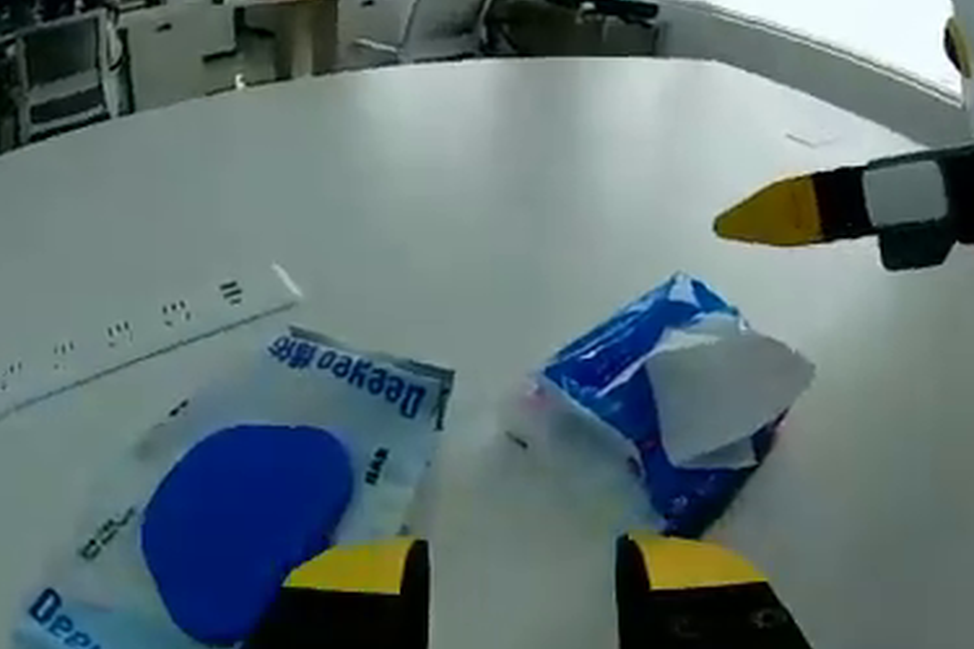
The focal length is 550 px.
Does moving the tissue pack located at 676,372 a short way to the left in the image take it farther from the blue wipes pack located at 294,458? Format: JSON
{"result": "no"}
After a horizontal flip of the picture, which one should I tell a viewer is the leftmost, the white power strip or the tissue pack located at 676,372? Format: JSON
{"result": "the tissue pack"}
Working up from the photo's lower edge, would the blue wipes pack located at 294,458 be met sooner than the white power strip? Format: JSON
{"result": "yes"}
If the two were slid sideways, each keeping its distance from the camera, until they overlapped in the picture, which of the white power strip or the blue disc would be partly hidden? Format: JSON
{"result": "the white power strip"}
Treated as a south-up map, would the blue disc lie to the north of the tissue pack located at 676,372? Format: JSON
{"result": "yes"}
To touch the white power strip, would the camera have to travel farther than the blue disc is from it? Format: JSON
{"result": "yes"}
